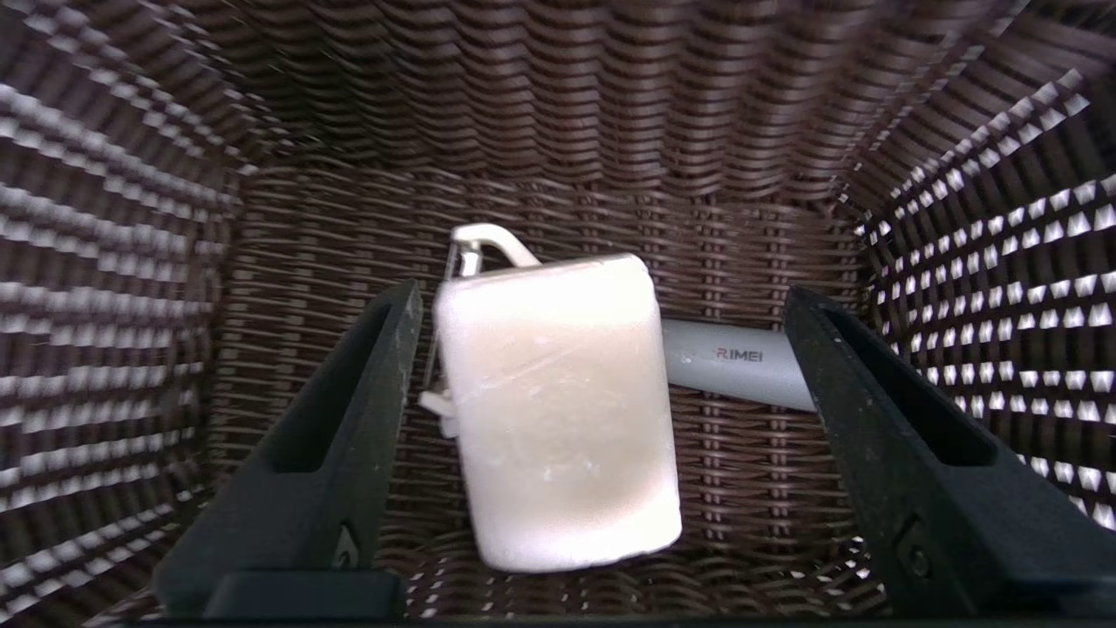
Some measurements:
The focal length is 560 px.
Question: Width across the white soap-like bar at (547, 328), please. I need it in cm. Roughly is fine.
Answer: about 6 cm

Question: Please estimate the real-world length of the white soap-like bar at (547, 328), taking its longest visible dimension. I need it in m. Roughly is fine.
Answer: about 0.09 m

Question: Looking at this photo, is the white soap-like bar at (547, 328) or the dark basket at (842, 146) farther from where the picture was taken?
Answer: the dark basket

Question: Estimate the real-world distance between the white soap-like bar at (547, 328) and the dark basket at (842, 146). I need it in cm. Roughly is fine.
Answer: about 12 cm

